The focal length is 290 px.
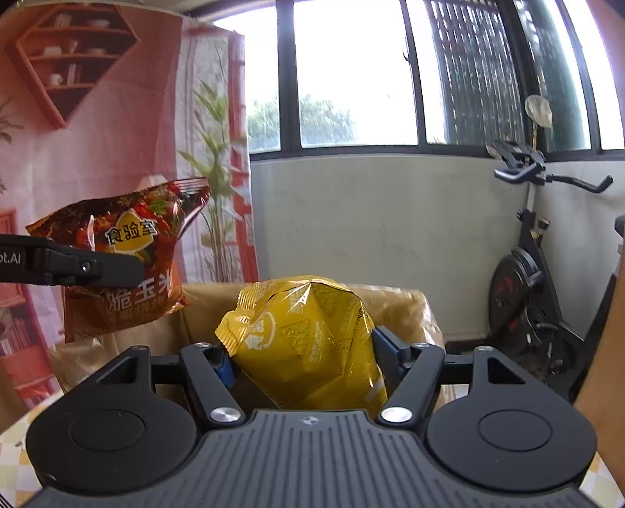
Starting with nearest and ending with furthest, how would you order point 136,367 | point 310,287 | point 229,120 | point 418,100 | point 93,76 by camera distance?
point 136,367, point 310,287, point 93,76, point 229,120, point 418,100

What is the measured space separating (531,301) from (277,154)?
4.824ft

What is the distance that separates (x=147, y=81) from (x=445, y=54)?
163.7cm

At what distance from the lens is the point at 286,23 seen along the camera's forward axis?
139.5 centimetres

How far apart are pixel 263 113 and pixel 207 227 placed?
0.833m

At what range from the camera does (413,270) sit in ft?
4.802

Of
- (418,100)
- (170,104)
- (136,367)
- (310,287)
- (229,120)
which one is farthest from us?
(418,100)

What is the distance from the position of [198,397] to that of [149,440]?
19mm

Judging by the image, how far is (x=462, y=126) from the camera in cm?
140.8

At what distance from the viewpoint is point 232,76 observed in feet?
3.789

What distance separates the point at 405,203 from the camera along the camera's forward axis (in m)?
1.399

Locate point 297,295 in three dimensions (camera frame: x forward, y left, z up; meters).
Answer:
(0.117, 0.005, -0.015)

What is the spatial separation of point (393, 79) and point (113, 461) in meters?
1.809

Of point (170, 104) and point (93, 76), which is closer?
point (93, 76)

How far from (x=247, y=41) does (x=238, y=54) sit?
0.521 m

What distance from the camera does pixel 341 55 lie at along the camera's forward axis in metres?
1.410

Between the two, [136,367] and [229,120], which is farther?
[229,120]

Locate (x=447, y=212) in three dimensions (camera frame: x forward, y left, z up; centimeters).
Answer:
(136.5, -70.8, 23.7)

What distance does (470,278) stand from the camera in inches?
55.09

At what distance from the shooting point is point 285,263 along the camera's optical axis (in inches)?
62.25

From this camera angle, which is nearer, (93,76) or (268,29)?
(93,76)

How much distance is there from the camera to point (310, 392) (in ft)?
0.343

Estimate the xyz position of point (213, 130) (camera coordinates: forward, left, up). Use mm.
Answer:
(1126, 418, 554)
